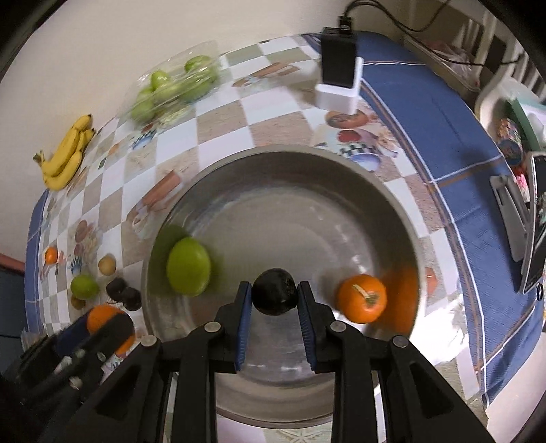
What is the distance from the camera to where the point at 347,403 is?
0.132 ft

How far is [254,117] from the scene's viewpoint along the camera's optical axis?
0.751 ft

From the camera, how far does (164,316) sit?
0.539 feet

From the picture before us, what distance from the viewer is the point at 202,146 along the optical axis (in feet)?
0.759

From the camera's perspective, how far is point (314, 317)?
86 mm

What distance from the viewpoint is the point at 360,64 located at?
0.634 feet

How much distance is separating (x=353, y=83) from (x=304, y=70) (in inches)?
4.47

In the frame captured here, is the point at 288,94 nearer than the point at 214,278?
No

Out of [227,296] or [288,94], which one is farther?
[288,94]

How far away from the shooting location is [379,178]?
0.587 ft

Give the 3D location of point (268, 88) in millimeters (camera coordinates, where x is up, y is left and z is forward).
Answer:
(204, 6, 241)

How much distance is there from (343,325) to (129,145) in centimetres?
38.5

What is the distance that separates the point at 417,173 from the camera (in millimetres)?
172

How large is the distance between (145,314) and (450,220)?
30.8 centimetres

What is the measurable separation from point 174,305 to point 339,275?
15.3 cm

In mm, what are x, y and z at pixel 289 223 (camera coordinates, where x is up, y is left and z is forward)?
(10, -15, 185)

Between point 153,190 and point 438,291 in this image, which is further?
point 153,190
